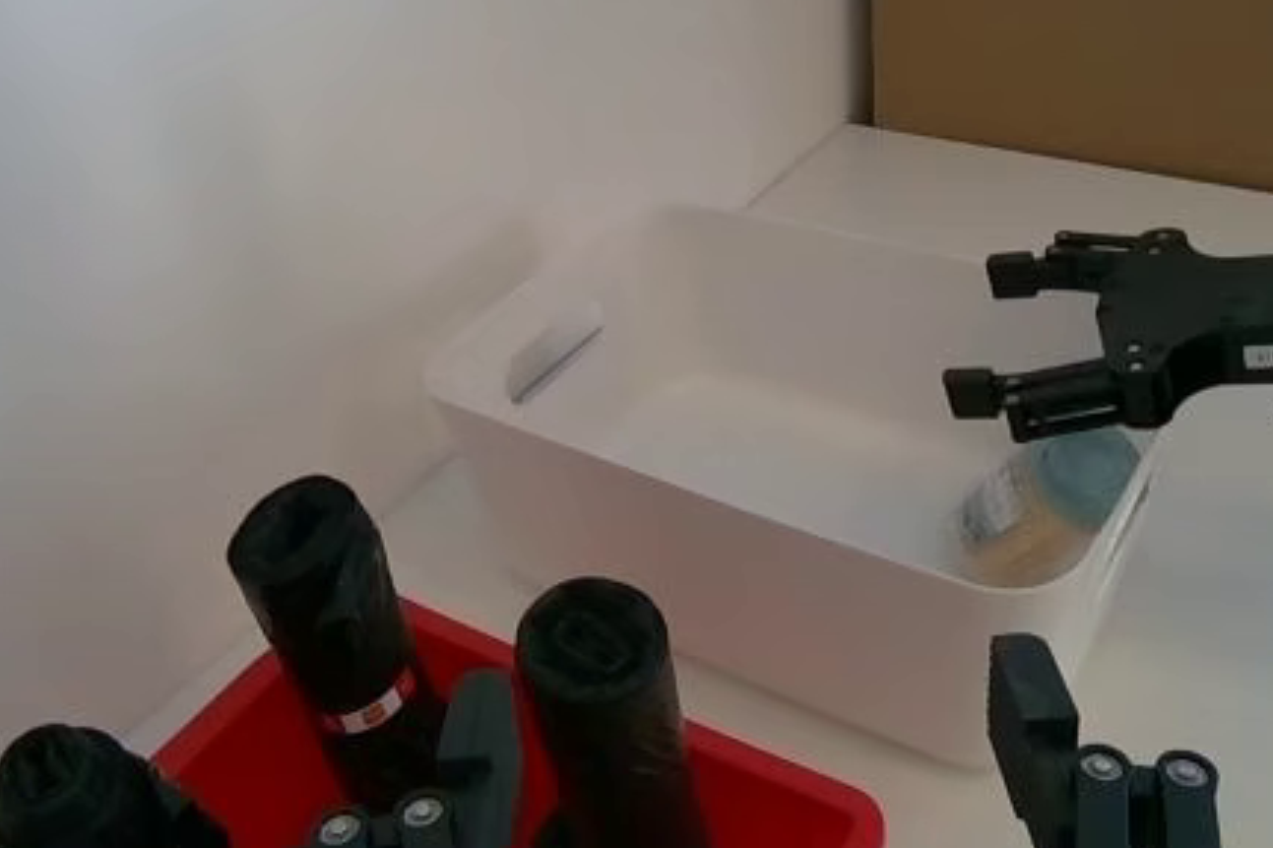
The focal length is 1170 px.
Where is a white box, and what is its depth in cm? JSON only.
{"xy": [695, 415], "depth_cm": 64.8}
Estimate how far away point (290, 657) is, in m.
0.368
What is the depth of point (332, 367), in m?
0.564
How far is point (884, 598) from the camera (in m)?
0.409
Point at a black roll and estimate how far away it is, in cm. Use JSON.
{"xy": [98, 840], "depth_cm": 29.7}
